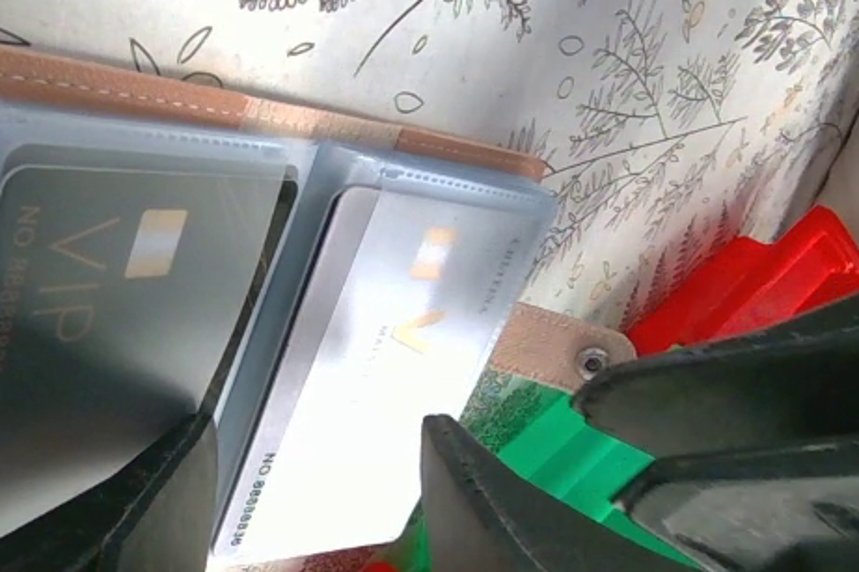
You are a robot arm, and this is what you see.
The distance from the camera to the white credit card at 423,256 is 159 millimetres.
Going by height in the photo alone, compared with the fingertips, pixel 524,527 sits lower.
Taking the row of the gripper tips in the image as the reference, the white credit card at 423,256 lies above it.
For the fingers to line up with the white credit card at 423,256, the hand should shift 20 millimetres to the right.
